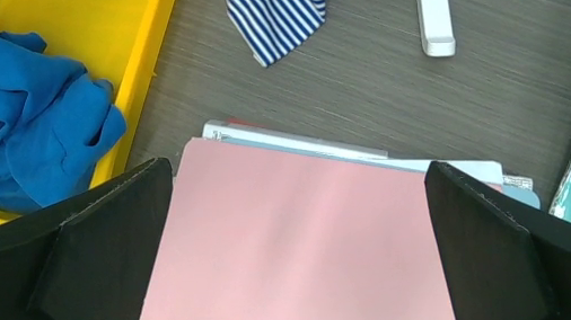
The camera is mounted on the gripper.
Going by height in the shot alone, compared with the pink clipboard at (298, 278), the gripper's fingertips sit higher.
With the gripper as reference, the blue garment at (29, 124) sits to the left.
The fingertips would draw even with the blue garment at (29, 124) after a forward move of 182 mm.
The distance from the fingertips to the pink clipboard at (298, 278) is 281 mm.
